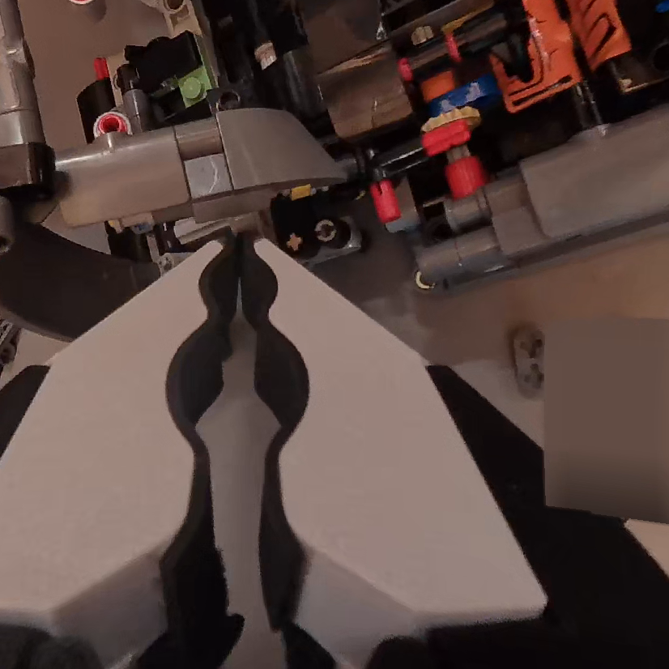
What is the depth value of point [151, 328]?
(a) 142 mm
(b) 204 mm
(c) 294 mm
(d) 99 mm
(d)
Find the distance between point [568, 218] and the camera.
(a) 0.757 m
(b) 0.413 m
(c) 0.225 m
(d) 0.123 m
(d)
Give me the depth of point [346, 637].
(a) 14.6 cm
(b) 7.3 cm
(b)
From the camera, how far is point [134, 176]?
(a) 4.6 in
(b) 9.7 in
(a)
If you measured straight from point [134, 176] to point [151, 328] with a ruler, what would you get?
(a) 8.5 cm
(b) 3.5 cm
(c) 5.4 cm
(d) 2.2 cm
(b)
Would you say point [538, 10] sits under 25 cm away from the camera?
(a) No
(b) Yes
(b)
